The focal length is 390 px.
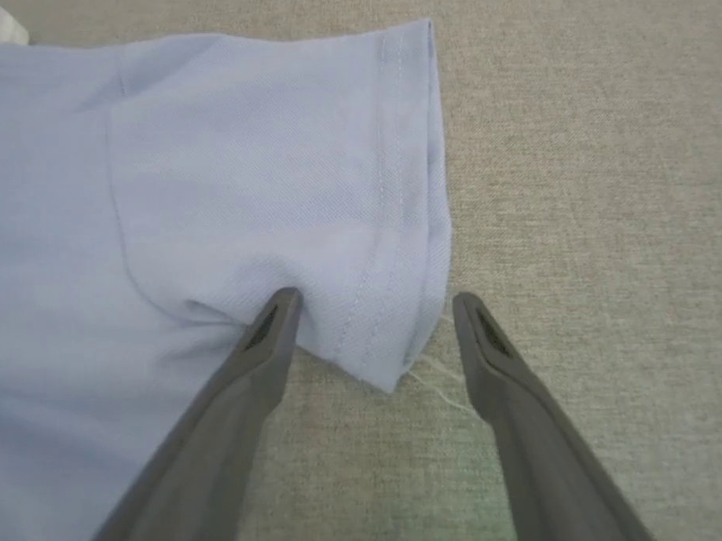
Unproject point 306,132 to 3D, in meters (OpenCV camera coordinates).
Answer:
(-0.019, -0.050, 0.139)

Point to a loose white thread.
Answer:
(448, 400)

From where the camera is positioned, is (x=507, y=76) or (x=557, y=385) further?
(x=507, y=76)

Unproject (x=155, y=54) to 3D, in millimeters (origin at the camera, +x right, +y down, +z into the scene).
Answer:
(-83, -88, 153)

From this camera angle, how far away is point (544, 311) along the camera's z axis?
12.0 centimetres

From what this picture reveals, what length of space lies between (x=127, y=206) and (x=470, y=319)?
0.119 m

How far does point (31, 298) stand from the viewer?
0.123 m

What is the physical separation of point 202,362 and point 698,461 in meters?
0.146

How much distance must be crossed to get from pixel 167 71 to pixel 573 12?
177 millimetres

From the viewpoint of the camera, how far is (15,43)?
0.545ft

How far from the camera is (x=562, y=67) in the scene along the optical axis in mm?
155

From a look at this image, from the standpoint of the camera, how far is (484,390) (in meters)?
0.085

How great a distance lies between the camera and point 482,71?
0.156 metres

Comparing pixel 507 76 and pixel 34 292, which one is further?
pixel 507 76

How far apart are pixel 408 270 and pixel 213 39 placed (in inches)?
5.01

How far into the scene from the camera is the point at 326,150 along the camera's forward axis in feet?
0.448

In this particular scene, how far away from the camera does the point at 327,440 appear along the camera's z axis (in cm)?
11.2

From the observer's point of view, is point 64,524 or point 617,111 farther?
point 617,111
